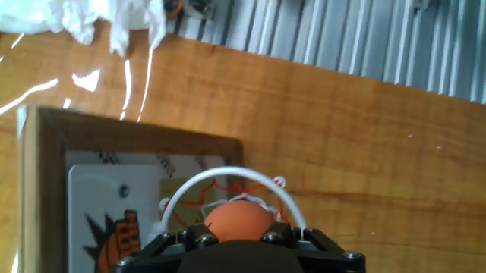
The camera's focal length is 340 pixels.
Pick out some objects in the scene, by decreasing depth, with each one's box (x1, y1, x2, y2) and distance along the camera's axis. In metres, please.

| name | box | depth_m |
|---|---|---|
| red string | [172, 180, 290, 229] | 0.525 |
| wooden box | [18, 105, 242, 273] | 0.232 |

